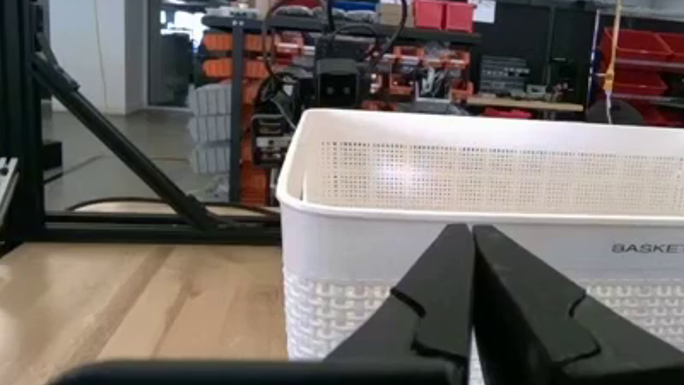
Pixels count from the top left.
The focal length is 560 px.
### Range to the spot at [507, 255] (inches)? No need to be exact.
3 inches.

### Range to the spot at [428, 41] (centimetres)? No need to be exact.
212 centimetres.

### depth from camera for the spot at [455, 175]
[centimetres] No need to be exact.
42 centimetres.

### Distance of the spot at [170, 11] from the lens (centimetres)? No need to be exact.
493 centimetres.

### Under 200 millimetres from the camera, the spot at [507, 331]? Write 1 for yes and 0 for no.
1

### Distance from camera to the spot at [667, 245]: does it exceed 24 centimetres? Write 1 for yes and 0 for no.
0

